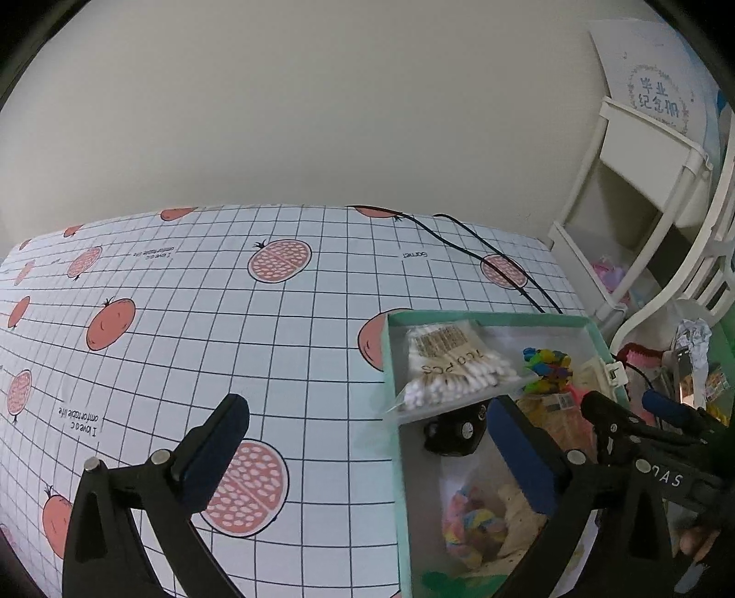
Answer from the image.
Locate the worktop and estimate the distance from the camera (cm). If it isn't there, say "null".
column 230, row 322, 22.1 centimeters
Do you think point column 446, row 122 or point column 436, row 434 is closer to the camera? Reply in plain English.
Point column 436, row 434 is closer to the camera.
